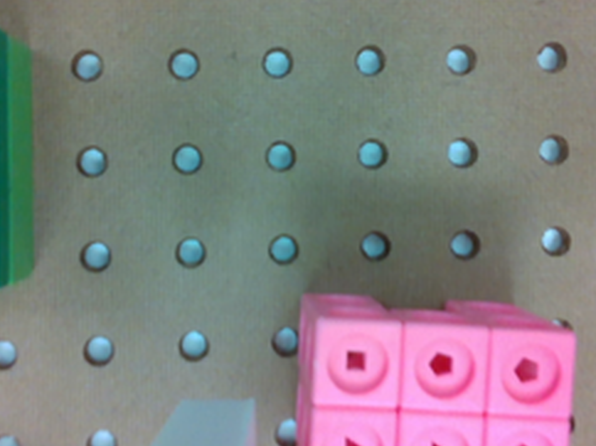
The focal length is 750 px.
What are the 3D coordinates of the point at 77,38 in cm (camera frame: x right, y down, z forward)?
(-5.9, -5.0, 20.2)

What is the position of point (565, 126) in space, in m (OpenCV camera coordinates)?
(0.075, -0.027, 0.213)

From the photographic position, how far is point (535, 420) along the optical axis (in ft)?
0.572

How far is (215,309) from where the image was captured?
8.18 inches

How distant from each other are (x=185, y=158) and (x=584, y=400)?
5.15 inches

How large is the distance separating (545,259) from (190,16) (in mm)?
119

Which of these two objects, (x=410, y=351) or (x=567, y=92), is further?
(x=567, y=92)

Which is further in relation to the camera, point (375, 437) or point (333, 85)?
point (333, 85)

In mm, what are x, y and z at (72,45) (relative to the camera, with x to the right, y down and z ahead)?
(-60, -48, 202)

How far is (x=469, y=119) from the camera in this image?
0.211 meters

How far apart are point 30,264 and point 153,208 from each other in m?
0.035

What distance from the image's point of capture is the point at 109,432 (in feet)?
0.682

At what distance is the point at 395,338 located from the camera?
0.171 meters

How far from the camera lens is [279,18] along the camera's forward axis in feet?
0.674

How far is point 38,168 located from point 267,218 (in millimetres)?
63

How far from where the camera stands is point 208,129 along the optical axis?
205mm

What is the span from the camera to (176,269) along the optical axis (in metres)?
0.207

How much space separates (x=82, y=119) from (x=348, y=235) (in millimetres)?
79

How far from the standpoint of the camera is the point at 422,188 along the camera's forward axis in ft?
0.691

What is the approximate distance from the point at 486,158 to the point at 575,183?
0.086ft

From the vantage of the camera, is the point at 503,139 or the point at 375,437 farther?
the point at 503,139
